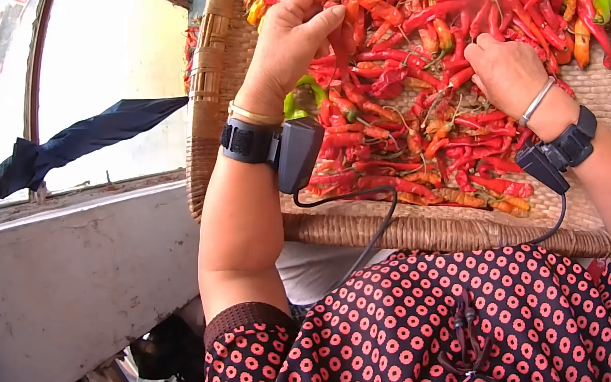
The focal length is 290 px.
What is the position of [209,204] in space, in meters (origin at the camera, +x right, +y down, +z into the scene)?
(-0.094, 0.014, 0.276)

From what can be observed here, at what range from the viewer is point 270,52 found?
0.754 ft

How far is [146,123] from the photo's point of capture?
67.0 centimetres

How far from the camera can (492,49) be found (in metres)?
0.224

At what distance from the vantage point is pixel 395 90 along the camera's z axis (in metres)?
0.349

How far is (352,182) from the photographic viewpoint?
0.384 m

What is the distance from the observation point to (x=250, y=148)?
0.841ft

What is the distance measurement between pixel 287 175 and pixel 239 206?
54mm

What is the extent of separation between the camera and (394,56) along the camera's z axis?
0.335 m

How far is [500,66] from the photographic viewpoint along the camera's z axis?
21.9 centimetres

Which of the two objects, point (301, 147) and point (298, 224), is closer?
point (301, 147)

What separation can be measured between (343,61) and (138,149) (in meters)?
0.712

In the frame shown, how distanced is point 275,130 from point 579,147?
0.288m

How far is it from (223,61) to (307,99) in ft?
0.435

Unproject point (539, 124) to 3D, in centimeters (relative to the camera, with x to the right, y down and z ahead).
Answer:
(21.6, -5.7, 20.5)

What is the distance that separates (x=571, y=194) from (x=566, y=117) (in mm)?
161

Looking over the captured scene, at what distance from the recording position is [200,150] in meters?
0.350

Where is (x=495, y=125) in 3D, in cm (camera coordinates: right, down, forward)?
(23.5, -7.8, 30.3)

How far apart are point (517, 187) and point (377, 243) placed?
0.218 meters
